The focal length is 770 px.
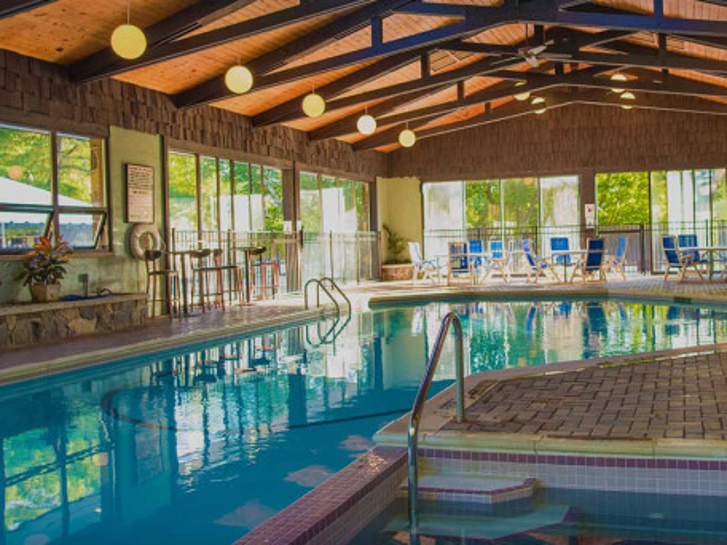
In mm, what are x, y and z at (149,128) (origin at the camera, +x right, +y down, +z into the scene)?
(-2857, -1949, 10547)

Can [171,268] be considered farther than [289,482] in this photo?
Yes

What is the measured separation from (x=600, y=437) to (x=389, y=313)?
7764 mm

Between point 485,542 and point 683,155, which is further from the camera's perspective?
point 683,155

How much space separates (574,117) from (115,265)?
10.1 metres

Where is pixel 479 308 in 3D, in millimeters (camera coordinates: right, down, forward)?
(1700, 520, 11214)

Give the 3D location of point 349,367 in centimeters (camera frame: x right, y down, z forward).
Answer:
(-10, 80, 668)

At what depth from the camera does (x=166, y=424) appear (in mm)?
4955

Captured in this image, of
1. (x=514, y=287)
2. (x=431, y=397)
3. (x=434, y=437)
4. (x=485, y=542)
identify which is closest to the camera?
(x=485, y=542)

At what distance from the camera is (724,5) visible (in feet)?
25.2

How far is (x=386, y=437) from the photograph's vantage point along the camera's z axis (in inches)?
149

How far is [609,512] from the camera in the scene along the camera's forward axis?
3.10 metres

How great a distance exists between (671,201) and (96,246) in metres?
11.3

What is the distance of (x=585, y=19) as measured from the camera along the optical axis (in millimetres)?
8417

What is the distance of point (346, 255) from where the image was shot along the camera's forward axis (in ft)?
52.0

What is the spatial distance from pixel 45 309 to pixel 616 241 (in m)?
11.9

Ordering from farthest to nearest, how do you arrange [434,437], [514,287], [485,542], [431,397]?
[514,287] → [431,397] → [434,437] → [485,542]

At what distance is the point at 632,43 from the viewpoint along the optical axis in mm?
12400

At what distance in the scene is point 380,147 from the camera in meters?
16.9

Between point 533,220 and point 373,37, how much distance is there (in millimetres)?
8201

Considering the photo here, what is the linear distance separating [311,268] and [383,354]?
7.33 meters

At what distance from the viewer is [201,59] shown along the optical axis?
10.2m
